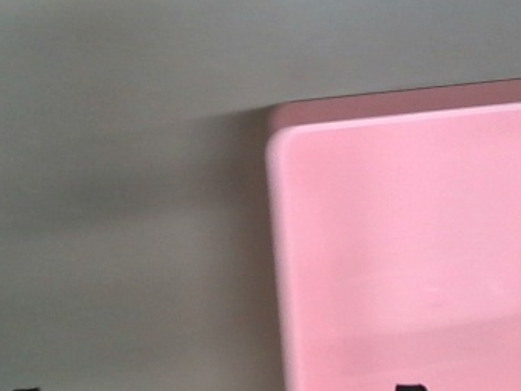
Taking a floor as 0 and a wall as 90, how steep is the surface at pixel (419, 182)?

0°

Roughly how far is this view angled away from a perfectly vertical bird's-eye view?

21°

